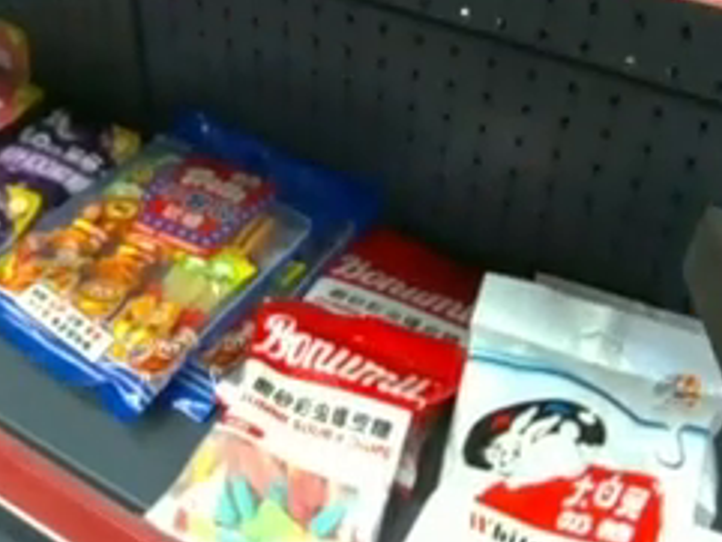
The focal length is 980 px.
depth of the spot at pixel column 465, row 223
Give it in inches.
27.0 inches

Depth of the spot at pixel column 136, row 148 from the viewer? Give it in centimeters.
73.6 centimeters

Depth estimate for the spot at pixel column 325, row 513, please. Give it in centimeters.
50.5 centimeters

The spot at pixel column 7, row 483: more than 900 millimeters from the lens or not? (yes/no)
no

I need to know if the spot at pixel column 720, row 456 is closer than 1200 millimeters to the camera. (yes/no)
yes

